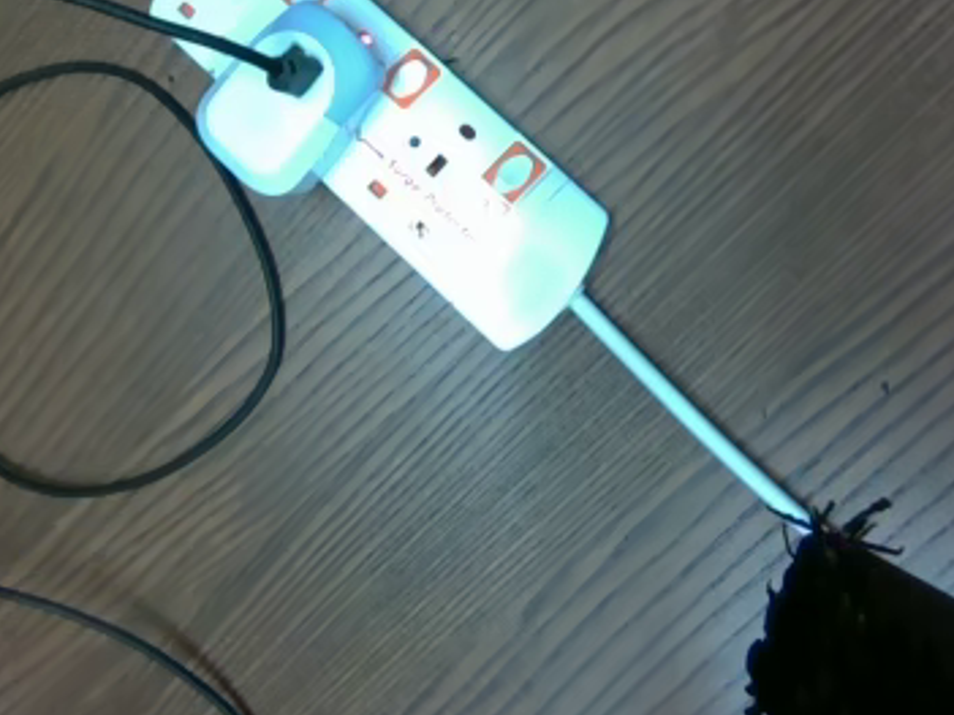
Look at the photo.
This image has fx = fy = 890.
Operator: What would a ruler say the plug at (x=278, y=118) is, lengthwise?
Robot: 7 cm
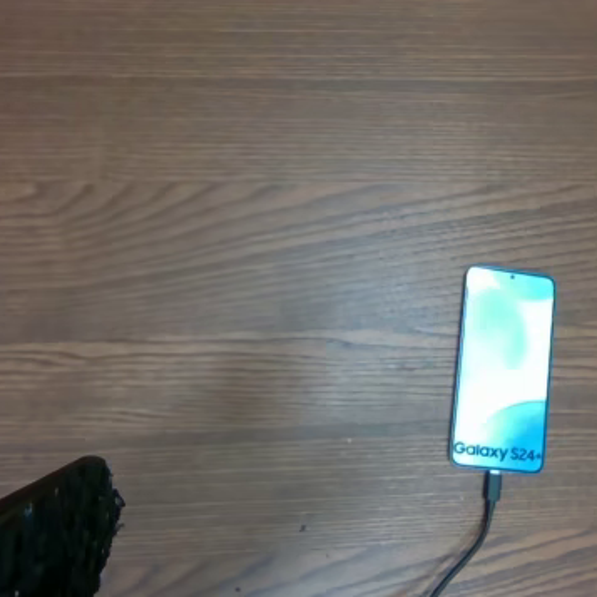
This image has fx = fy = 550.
Operator: What would a ruler say the phone is, lengthwise?
Robot: 16 cm
